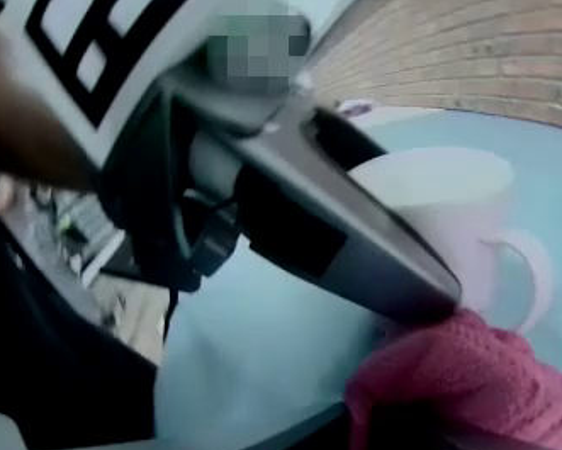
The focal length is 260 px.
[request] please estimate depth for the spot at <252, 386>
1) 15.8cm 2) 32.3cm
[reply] 1
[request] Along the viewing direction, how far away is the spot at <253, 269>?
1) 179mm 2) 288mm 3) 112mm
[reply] 2
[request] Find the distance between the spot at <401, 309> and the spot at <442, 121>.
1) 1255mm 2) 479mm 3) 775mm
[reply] 3
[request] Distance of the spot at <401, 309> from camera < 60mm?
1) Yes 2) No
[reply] 2
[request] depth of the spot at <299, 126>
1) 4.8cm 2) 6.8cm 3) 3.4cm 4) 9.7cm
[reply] 4
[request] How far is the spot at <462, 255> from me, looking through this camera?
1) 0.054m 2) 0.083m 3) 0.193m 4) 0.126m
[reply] 2
